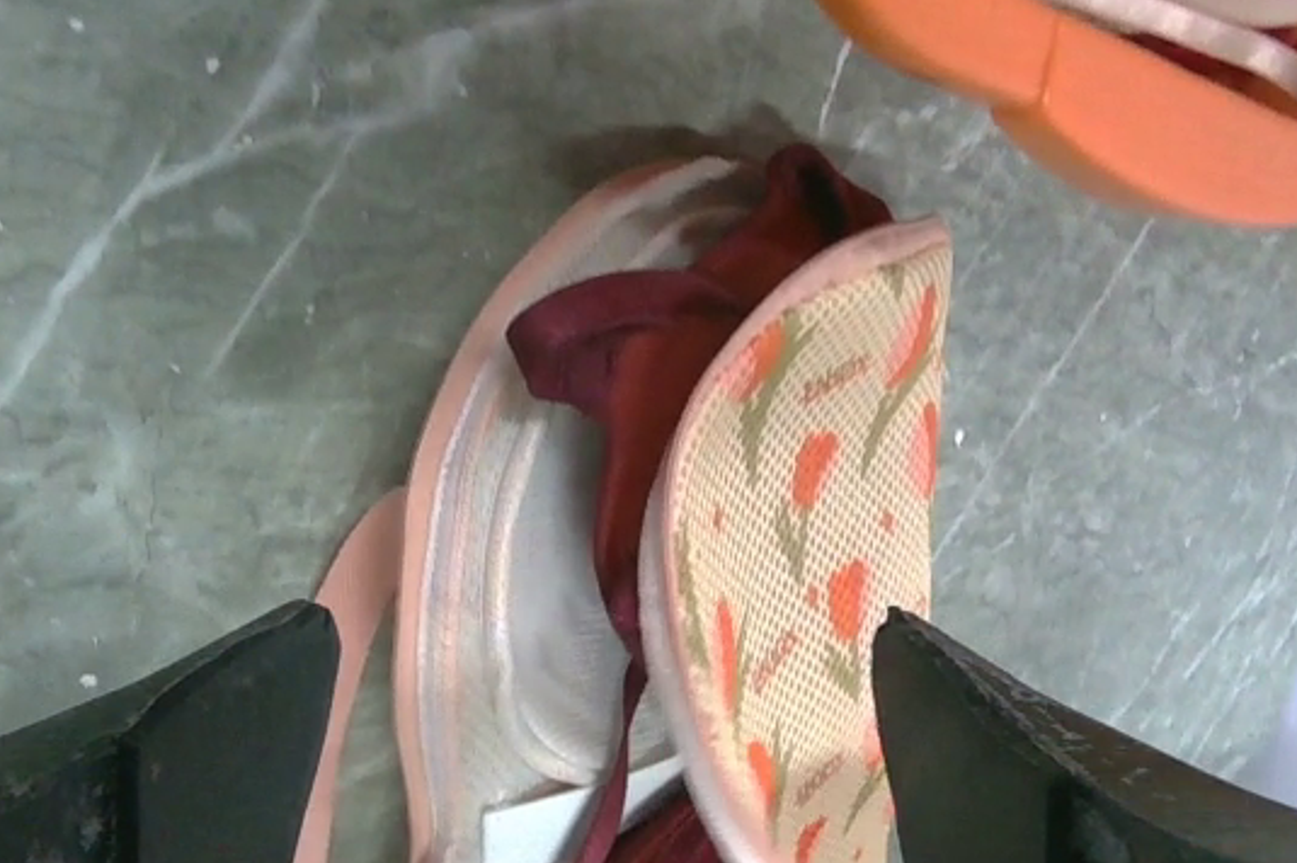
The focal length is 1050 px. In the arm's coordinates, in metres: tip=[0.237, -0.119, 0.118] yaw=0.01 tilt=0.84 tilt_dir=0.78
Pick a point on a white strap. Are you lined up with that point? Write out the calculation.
White strap: pixel (1126, 8)
Going straight down, the gripper lands at: (306, 449)
Error right in the image ≈ 0.191 m
Error up in the image ≈ 0.096 m
Image right, in the arm's axes = (cos(yaw), sin(yaw)) = (cos(0.01), sin(0.01)) = (1.000, 0.010)
Image up, in the arm's axes = (-sin(yaw), cos(yaw)) = (-0.010, 1.000)
Move = error right · image right + error up · image up = 0.191 · (1.000, 0.010) + 0.096 · (-0.010, 1.000) = (0.190, 0.098) m
Goal = tip + move = (0.237, -0.119) + (0.190, 0.098) = (0.427, -0.021) m
Length of the move = √(0.190² + 0.098²) = 0.214 m
Lined up (within 0.02 m)? 0.214 ≥ 0.02, so no
